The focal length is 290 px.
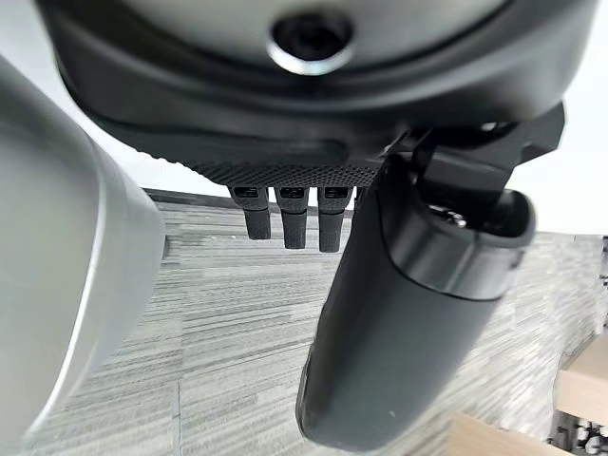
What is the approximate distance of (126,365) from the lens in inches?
21.85

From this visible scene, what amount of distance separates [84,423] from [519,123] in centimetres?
73.4

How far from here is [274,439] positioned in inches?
30.91

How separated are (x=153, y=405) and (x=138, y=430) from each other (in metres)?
0.051

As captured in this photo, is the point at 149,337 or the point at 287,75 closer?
the point at 287,75

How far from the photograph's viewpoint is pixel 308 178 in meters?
0.094

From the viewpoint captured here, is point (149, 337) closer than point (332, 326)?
No

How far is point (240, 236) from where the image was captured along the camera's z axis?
69.6cm

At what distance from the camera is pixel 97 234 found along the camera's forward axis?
0.105 meters

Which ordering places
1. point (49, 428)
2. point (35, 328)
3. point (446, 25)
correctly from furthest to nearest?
point (49, 428) > point (35, 328) > point (446, 25)

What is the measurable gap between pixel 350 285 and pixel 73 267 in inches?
3.74

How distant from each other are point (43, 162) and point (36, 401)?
76mm

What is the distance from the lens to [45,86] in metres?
0.166

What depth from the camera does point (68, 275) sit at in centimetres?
9.6

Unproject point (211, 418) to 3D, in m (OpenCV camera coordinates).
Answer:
(-0.248, 0.412, 0.670)

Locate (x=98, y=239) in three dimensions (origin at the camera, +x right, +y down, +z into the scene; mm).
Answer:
(-81, 0, 106)

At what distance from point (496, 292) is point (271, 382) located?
31.97 inches

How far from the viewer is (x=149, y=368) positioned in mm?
583

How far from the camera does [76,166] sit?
9.6cm

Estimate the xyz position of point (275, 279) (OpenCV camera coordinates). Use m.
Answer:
(-0.115, 0.105, 0.760)

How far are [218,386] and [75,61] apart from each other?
0.757 meters

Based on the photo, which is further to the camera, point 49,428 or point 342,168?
point 49,428

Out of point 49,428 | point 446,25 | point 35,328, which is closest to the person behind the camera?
point 446,25
